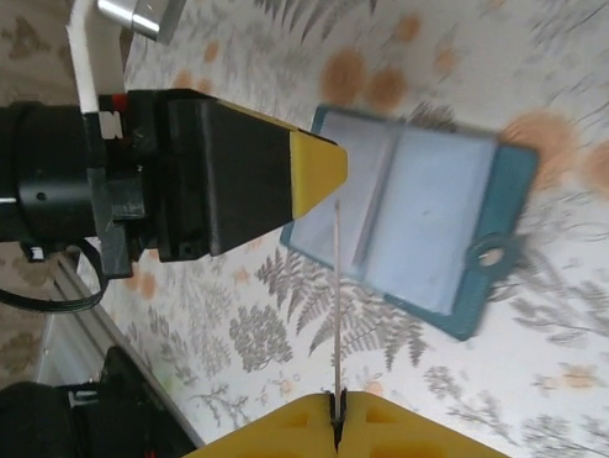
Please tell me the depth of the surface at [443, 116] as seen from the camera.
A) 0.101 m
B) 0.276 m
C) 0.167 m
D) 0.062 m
B) 0.276 m
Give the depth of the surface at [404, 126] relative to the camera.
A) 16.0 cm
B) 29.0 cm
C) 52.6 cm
B) 29.0 cm
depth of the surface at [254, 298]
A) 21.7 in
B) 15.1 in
B) 15.1 in
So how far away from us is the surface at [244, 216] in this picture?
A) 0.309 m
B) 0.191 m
B) 0.191 m
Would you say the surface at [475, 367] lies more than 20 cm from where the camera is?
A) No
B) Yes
B) Yes
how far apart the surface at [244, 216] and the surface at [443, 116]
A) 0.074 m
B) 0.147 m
B) 0.147 m
